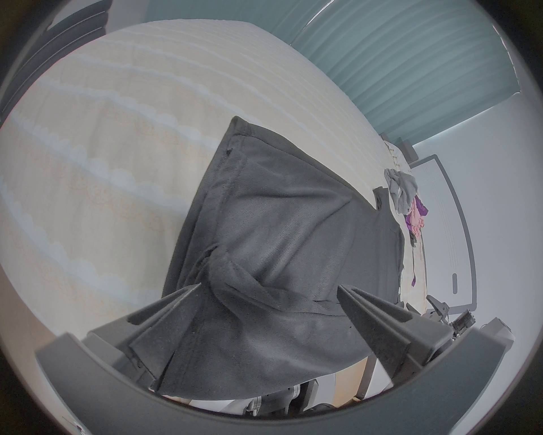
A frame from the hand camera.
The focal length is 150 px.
For the surface at column 267, row 257 and the surface at column 186, row 290, whose distance to the camera is larger? Answer in a sentence. In this photo, of the surface at column 267, row 257 and the surface at column 186, row 290, the more distant one is the surface at column 267, row 257.
The surface at column 247, row 141 — depth? Answer in a sentence. The distance between the camera and the surface at column 247, row 141 comes out to 15.5 centimetres.
Which has more distance from the camera: the surface at column 222, row 204 or the surface at column 316, row 213? Answer in a sentence. Of the surface at column 316, row 213 and the surface at column 222, row 204, the one sitting further away is the surface at column 316, row 213.
quick q: the surface at column 379, row 242 farther from cam than the surface at column 193, row 128? yep
I need the actual distance from the surface at column 267, row 257 to the surface at column 247, row 141, not the on-screen one. Answer in a sentence. The surface at column 267, row 257 and the surface at column 247, row 141 are 12.9 centimetres apart.
